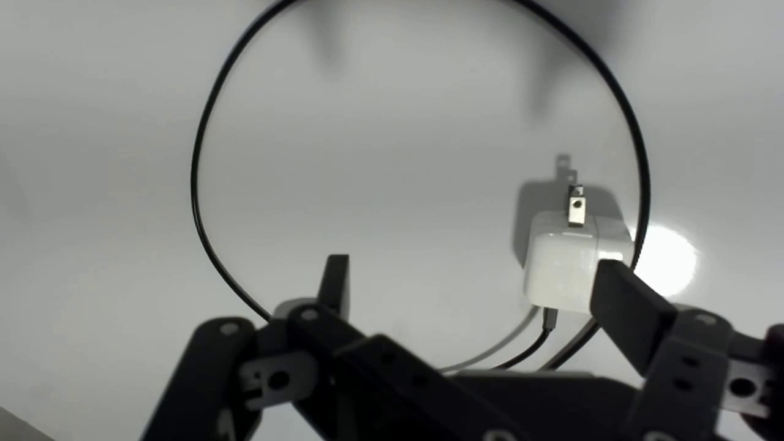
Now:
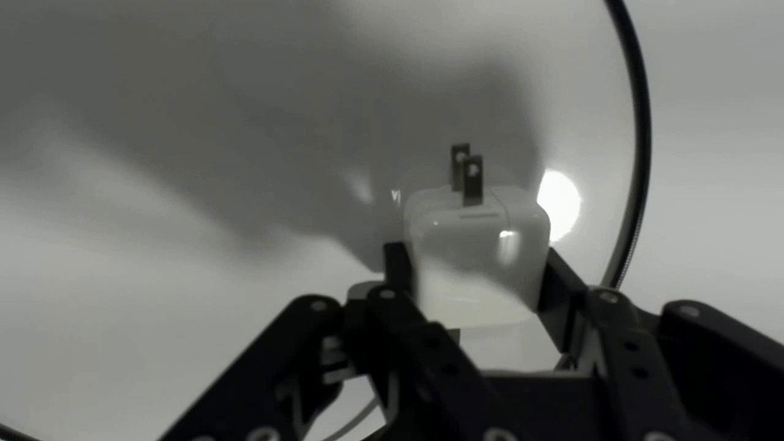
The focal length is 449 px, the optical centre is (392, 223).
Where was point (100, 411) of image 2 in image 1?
[240, 279]
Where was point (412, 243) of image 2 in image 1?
moved
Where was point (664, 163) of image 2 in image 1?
[650, 261]
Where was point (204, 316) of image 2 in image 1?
[319, 247]
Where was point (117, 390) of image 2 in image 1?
[254, 271]
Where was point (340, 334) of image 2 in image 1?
on the gripper
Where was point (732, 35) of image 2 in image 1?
[722, 193]
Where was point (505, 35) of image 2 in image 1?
[557, 144]
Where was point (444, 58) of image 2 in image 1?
[513, 146]
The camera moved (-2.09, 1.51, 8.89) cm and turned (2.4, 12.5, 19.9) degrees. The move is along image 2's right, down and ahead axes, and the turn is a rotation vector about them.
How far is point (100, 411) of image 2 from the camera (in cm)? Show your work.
Match in image 1: (240, 279)
Lens distortion: small
With the camera's turn undone = (240, 279) rotated by (-2.4, -12.5, -19.9) degrees = (156, 376)
Disparity in x = 156 - 100 = 56 px
Pixels from centre = 156 - 392 = -236 px
Depth = (focal length · move right - pixels from centre · move ahead) / disparity = (449 · (-2.09) - (-236) · 8.89) / 56 = (-938.41 - (-2098.04)) / 56 = 1159.63 / 56 = 20.7 cm
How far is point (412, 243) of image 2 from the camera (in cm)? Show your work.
Match in image 1: it moved, so can't triangulate
Depth ≈ 15.3 cm
